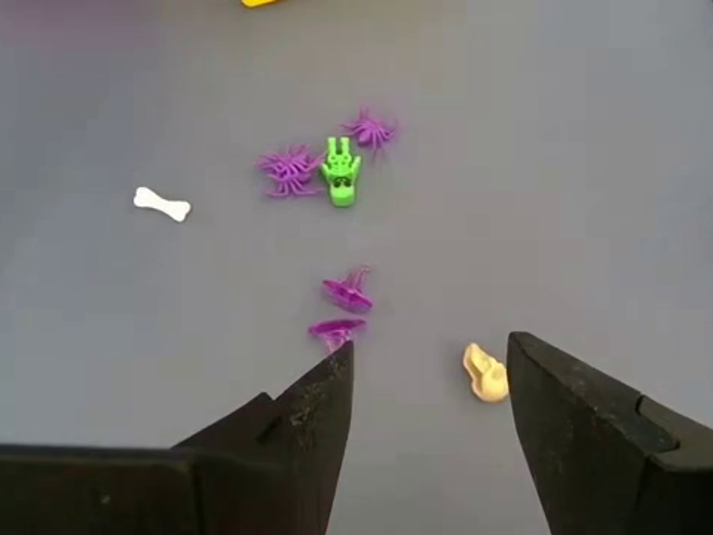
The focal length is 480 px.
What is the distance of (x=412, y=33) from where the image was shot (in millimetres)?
280

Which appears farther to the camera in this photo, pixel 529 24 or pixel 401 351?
pixel 529 24

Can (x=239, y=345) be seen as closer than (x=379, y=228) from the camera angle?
Yes

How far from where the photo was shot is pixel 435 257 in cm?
22.4

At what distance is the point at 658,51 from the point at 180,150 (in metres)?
0.29

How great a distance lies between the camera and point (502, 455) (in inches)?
7.52

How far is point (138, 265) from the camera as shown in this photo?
21.2 cm

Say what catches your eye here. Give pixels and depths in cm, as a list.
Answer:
- bench (75, 342): 19.8 cm

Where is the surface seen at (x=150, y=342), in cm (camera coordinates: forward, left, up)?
(20.0, 8.4, -3.1)

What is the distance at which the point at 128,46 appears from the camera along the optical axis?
0.26 metres

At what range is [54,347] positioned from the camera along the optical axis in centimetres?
19.7

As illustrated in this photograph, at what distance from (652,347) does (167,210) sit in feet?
0.76

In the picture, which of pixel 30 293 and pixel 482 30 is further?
pixel 482 30

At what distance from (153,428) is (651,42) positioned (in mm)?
350

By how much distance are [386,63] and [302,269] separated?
13.4cm

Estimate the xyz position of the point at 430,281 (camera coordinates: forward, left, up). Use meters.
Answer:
(0.219, -0.034, -0.006)

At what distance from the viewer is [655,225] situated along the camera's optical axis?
0.24 meters

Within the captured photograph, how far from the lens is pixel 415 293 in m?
0.22
